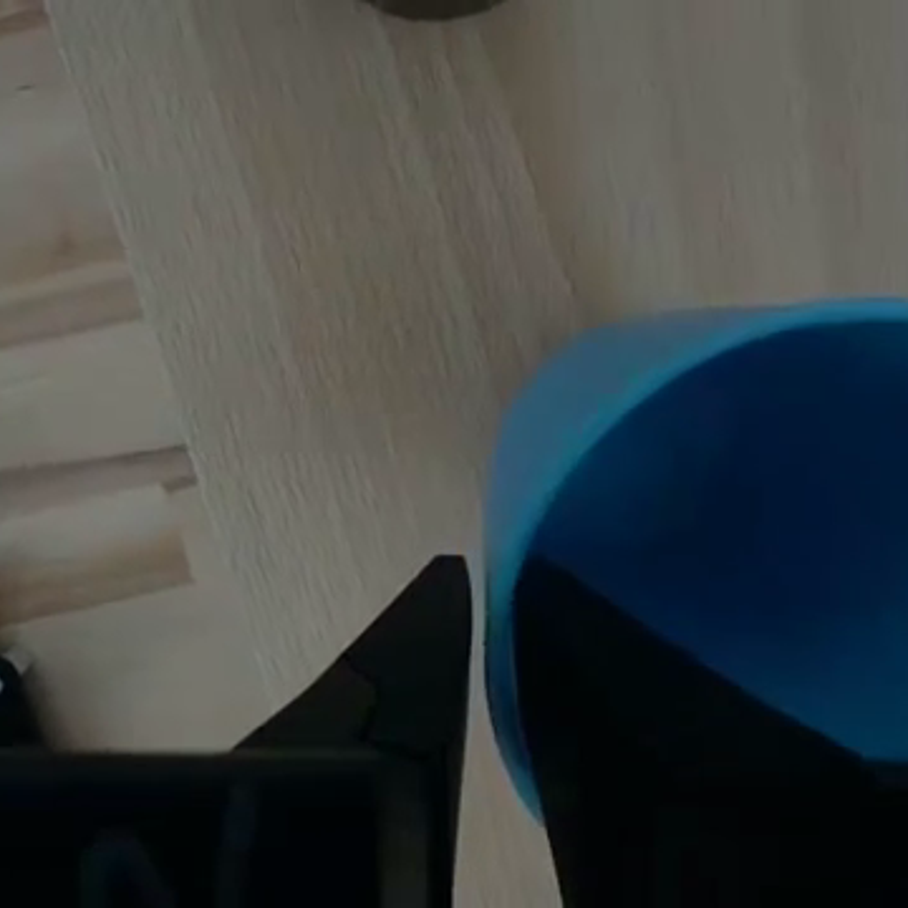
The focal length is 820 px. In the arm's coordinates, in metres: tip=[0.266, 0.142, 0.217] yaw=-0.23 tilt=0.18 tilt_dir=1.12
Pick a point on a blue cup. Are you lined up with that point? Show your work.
Blue cup: pixel (838, 480)
Going straight down, the gripper lands at: (455, 485)
Error right in the picture ≈ 0.061 m
Error up in the picture ≈ 0.011 m
Picture right, in the arm's axes = (cos(yaw), sin(yaw)) = (cos(-0.23), sin(-0.23)) = (0.974, -0.228)
Picture up, in the arm's axes = (-sin(yaw), cos(yaw)) = (0.228, 0.974)
Move = error right * picture right + error up * picture up = 0.061 * (0.974, -0.228) + 0.011 * (0.228, 0.974) = (0.062, -0.003) m
Target = tip + move = (0.266, 0.142) + (0.062, -0.003) = (0.328, 0.139) m
Distance to move = sqrt(0.062^2 + (-0.003)^2) = 0.062 m
Lined up (within 0.02 m)? 0.062 >= 0.02, so no
